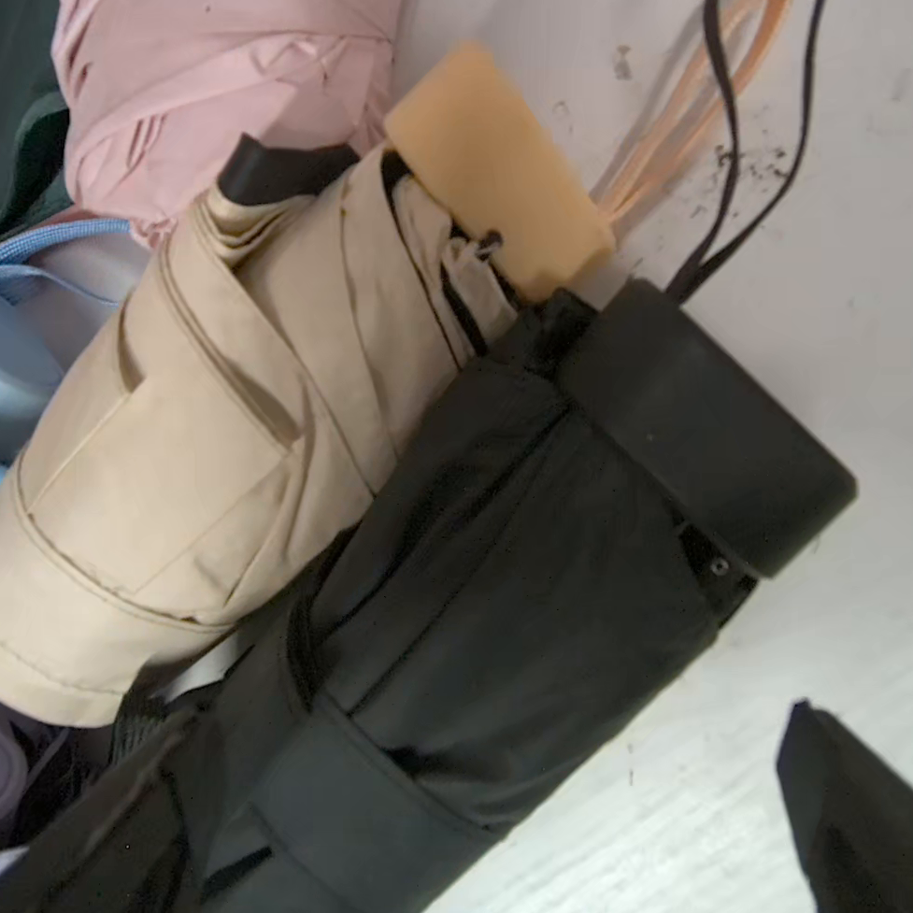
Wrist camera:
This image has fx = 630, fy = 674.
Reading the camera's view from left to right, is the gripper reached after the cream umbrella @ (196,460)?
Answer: yes
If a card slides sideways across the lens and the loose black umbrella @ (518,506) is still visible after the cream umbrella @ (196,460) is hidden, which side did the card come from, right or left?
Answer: left
